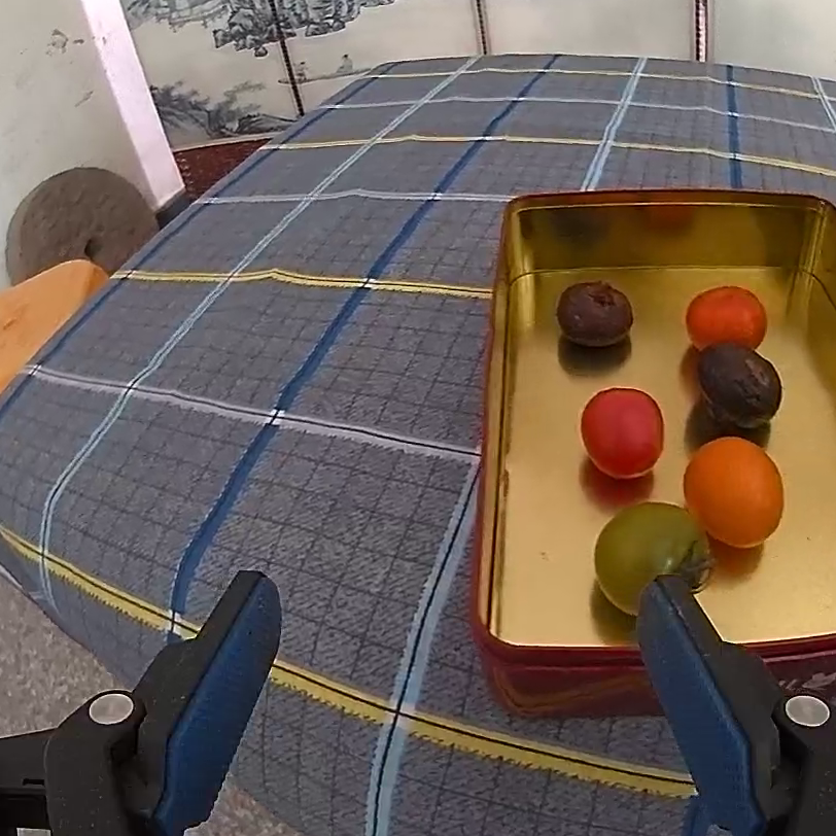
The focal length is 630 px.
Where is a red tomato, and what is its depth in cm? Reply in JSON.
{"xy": [622, 431], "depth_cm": 22.0}
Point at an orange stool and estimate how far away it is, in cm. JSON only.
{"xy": [10, 345], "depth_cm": 71.0}
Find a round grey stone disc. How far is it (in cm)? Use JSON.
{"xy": [77, 227], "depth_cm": 137.3}
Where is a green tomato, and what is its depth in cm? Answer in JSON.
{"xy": [643, 553], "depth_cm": 17.8}
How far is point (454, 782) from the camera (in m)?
0.177
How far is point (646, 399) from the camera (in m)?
0.227
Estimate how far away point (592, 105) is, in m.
0.528
